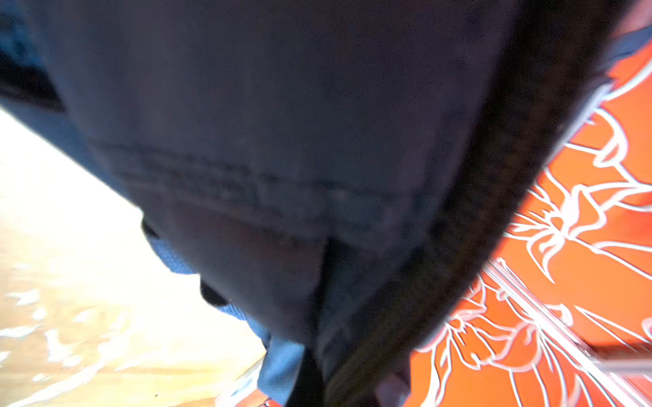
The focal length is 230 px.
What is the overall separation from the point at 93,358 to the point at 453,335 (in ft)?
2.492

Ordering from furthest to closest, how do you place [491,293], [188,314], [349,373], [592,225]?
1. [491,293]
2. [592,225]
3. [188,314]
4. [349,373]

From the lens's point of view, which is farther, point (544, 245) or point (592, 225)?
point (544, 245)

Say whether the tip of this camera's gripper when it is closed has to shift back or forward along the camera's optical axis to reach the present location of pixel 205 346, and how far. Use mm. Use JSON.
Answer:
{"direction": "forward", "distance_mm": 117}

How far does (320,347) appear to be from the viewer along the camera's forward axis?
0.232ft

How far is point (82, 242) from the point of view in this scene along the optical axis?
0.310 feet

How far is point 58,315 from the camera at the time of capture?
0.355 ft

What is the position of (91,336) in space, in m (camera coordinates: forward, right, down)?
(0.128, -0.133, 0.074)

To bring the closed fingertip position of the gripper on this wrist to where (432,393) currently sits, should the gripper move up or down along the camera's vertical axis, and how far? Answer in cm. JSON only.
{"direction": "down", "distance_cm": 42.6}

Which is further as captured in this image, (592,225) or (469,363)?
(469,363)

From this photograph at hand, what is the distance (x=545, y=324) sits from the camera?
61.9 centimetres

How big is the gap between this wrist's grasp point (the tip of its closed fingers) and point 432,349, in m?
0.707

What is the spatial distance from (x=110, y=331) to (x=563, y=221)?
0.695 metres

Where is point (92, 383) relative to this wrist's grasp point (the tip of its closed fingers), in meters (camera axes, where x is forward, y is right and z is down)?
(0.058, -0.157, 0.065)

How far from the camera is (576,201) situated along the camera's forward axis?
431 mm

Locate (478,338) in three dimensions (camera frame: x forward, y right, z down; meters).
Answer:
(0.635, 0.410, 0.370)

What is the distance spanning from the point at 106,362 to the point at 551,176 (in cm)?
66.2

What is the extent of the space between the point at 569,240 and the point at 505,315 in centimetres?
28.9

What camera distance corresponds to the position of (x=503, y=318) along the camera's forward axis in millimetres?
649

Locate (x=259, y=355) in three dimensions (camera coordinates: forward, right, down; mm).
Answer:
(316, -98, 207)

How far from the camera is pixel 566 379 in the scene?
0.564 meters

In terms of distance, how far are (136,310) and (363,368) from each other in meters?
0.143

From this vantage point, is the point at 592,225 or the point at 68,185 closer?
the point at 68,185

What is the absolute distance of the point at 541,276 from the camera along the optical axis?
0.589 meters

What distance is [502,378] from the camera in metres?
0.584

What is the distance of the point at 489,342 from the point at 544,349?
0.428 feet

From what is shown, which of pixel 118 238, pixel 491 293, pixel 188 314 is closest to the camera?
pixel 118 238
